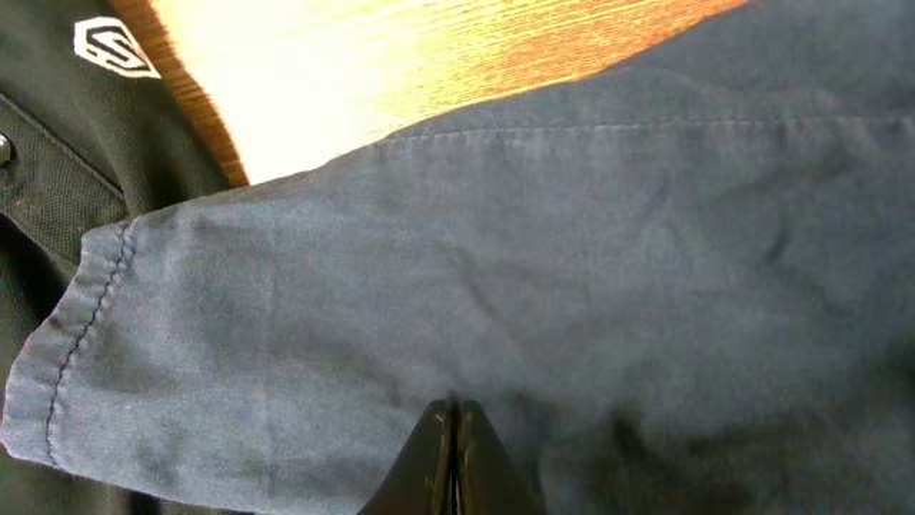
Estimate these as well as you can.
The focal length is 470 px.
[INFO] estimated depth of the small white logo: 5.4 inches.
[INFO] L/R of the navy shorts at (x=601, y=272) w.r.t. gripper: Right.
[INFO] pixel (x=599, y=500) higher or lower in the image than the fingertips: Lower.
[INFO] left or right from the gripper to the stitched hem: Left.
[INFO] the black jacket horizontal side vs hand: Left.
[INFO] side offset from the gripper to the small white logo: 4.0 inches to the left.
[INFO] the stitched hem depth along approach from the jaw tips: 0.7 inches.
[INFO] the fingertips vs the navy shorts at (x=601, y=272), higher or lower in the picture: Lower.
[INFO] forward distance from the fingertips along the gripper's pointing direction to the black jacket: 2.4 inches.
